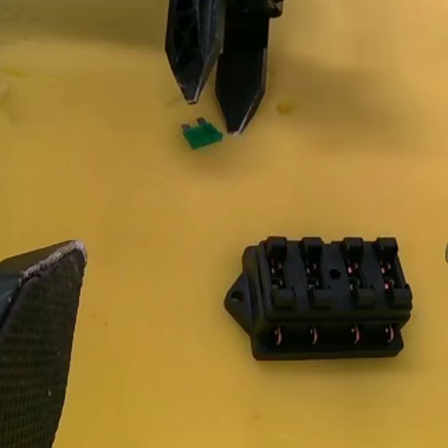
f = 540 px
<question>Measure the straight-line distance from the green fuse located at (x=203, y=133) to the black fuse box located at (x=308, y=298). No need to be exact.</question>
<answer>115 millimeters</answer>
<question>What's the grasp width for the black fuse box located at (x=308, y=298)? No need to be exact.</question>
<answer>50 millimeters</answer>
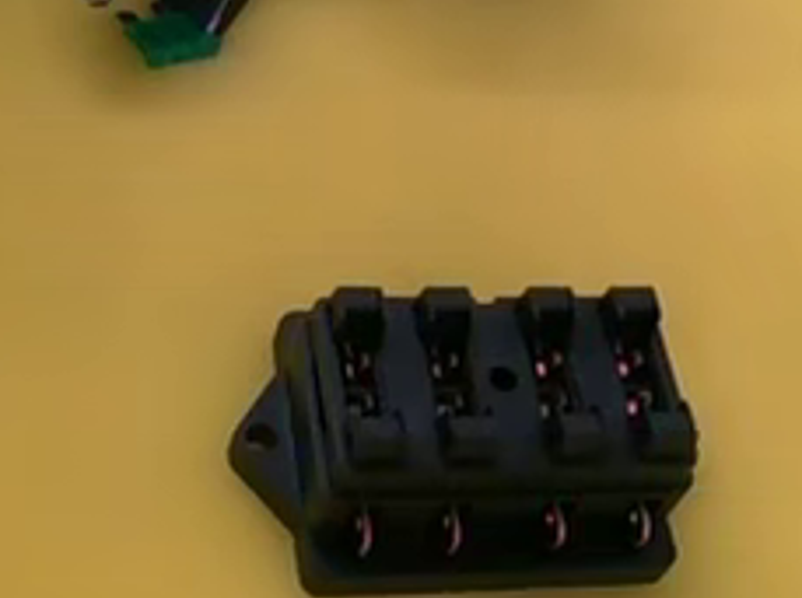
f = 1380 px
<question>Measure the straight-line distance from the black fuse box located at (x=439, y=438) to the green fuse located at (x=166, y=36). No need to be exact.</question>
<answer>114 millimeters</answer>
